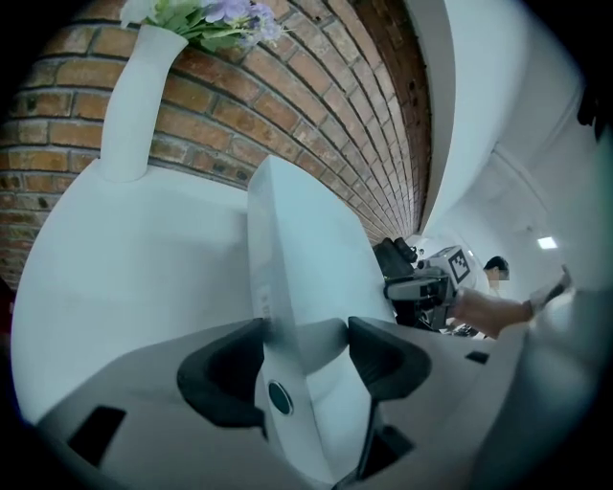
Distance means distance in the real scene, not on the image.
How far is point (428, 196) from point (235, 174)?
1576 millimetres

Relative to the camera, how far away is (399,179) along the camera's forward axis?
743 millimetres

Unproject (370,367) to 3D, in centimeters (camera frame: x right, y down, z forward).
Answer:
(3.4, 6.7, 6.2)

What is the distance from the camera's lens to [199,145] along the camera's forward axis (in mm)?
237

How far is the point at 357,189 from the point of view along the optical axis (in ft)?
2.101

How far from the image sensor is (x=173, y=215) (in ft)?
0.624

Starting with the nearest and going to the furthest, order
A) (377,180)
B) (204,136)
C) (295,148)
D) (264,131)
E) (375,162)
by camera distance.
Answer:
(204,136) < (264,131) < (295,148) < (375,162) < (377,180)

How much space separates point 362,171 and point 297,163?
12.37 inches

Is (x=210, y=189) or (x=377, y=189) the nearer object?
(x=210, y=189)

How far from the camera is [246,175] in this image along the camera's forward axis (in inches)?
13.96

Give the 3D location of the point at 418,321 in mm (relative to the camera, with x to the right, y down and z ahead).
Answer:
(225, 153, 233)

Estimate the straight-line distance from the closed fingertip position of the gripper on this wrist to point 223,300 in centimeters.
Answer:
14.0

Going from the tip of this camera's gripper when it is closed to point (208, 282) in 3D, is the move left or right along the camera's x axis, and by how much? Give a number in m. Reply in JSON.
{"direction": "left", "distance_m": 0.145}

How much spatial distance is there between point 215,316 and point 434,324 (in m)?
0.373

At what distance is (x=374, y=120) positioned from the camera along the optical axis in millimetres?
367

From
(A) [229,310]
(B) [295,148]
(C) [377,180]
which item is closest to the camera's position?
(A) [229,310]

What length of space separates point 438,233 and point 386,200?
318.5 centimetres

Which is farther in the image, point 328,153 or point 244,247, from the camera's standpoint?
point 328,153

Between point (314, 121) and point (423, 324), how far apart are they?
0.542m

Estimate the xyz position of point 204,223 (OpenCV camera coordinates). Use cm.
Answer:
(-18.6, -4.1, 22.9)

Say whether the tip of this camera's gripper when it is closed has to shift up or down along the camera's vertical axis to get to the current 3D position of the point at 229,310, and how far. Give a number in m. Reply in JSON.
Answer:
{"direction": "down", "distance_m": 0.034}

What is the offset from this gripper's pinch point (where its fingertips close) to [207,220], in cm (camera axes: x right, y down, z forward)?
(-19.4, -10.1, 12.7)

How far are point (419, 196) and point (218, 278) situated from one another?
1605mm

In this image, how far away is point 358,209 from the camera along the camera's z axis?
796 millimetres

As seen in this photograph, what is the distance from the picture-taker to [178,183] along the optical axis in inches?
9.11

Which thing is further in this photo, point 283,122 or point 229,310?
point 283,122

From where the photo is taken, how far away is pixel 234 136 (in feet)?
0.855
